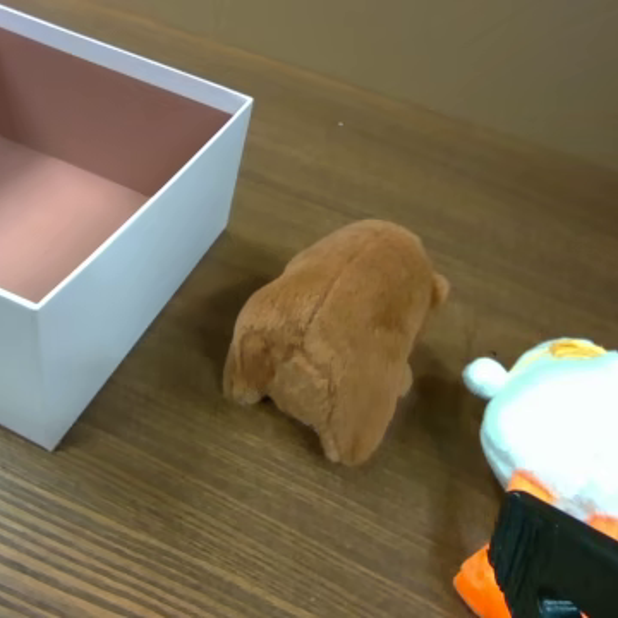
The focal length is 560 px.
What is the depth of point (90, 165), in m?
0.380
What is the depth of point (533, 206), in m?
0.467
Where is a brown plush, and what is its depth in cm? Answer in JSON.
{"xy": [342, 335], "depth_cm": 22.4}
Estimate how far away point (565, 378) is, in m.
0.235
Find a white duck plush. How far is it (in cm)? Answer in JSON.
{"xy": [582, 440], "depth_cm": 22.2}
